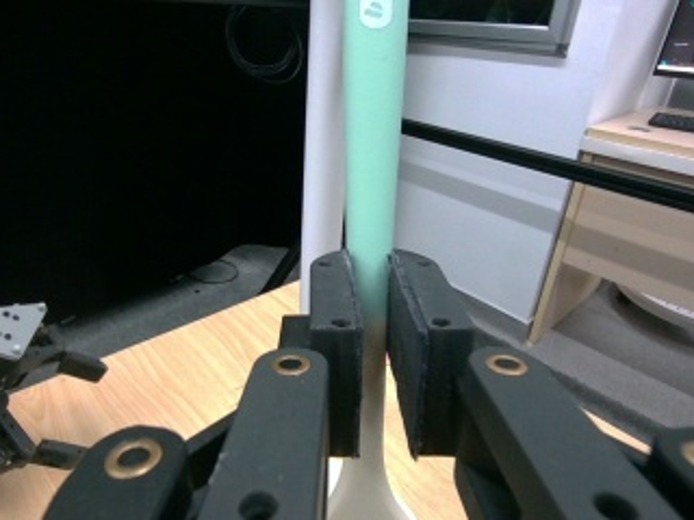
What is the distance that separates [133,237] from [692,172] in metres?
1.587

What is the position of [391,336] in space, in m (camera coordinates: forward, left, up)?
(0.101, -0.009, -0.016)

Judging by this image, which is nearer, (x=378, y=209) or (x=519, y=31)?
(x=378, y=209)

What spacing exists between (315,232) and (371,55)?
135mm

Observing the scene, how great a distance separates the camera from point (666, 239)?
1263 millimetres

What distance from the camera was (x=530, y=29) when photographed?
1310mm

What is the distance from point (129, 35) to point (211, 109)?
335 mm

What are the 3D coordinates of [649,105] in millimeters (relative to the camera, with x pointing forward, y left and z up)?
(1586, -999, 513)

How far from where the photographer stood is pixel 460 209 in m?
1.688

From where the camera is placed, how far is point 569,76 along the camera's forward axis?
1287 mm

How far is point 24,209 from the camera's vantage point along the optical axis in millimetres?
1279

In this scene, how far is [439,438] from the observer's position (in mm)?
81

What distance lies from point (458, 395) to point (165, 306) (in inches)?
70.08

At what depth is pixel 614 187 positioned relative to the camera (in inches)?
40.04

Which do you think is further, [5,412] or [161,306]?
[161,306]

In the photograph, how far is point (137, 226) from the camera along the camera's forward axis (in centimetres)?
154.4

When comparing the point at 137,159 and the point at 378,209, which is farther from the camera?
the point at 137,159
